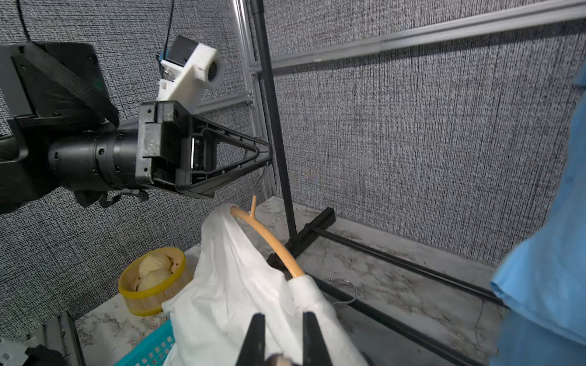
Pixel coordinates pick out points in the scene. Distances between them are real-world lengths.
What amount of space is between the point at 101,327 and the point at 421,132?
88.2 centimetres

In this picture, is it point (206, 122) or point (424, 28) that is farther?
point (424, 28)

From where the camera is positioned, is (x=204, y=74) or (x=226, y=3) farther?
(x=226, y=3)

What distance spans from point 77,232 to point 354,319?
0.71 m

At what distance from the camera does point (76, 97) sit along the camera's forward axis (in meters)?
0.20

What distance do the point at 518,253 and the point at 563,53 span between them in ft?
1.43

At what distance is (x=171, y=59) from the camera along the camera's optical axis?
0.767 feet

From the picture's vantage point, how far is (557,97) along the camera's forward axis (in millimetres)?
434

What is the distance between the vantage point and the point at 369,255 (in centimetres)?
67.1

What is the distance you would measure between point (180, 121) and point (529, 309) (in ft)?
0.88

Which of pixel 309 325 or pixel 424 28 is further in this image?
pixel 424 28

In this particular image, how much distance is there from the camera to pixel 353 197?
809mm

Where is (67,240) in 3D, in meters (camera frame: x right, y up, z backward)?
(-0.573, -0.138, -0.600)

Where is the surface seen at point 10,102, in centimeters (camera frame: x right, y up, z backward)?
(-23.0, 6.0, -19.2)

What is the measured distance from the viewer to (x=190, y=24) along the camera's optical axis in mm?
746

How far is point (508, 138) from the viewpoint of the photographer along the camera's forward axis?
1.628ft

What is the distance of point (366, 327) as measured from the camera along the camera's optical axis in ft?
1.61

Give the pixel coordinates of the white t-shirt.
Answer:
(237, 300)

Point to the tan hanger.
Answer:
(271, 242)
